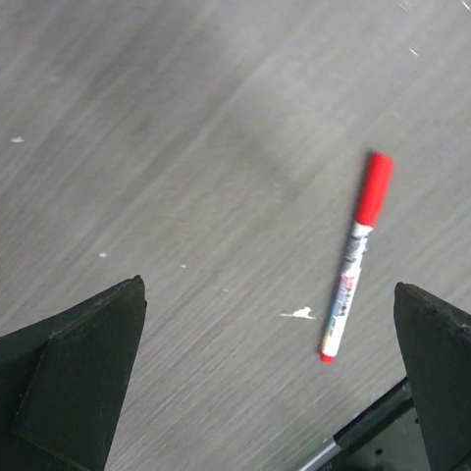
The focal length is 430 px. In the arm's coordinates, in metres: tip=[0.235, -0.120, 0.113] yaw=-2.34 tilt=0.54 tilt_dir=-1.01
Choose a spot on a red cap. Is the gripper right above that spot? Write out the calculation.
Red cap: at (381, 164)
Spot straight below the gripper: (245, 209)
Gap right in the picture ≈ 0.075 m
Gap up in the picture ≈ 0.025 m
Picture right, in the arm's axes = (cos(yaw), sin(yaw)) = (cos(-2.34), sin(-2.34)) = (-0.696, -0.718)
Picture up, in the arm's axes = (-sin(yaw), cos(yaw)) = (0.718, -0.696)
Move = gap right * picture right + gap up * picture up = 0.075 * (-0.696, -0.718) + 0.025 * (0.718, -0.696) = (-0.034, -0.071) m
Goal = tip + move = (0.235, -0.120) + (-0.034, -0.071) = (0.201, -0.191) m
Distance to move = sqrt((-0.034)^2 + (-0.071)^2) = 0.079 m
Lined up (within 0.02 m)? 0.079 >= 0.02, so no
